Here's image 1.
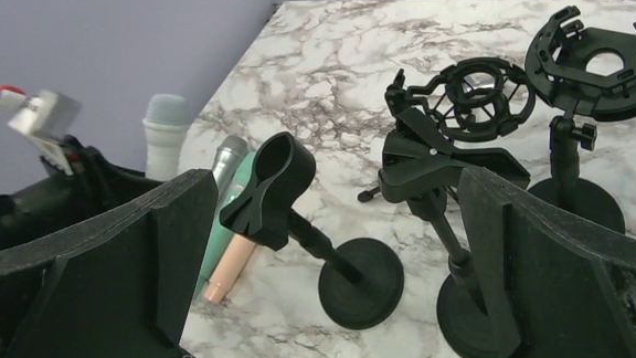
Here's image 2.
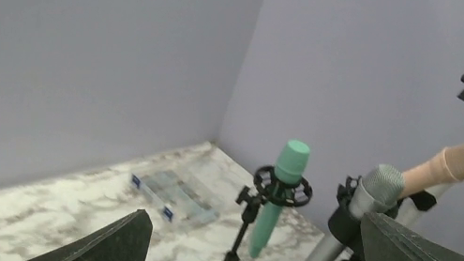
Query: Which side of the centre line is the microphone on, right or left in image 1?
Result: left
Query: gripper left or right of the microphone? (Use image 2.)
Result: left
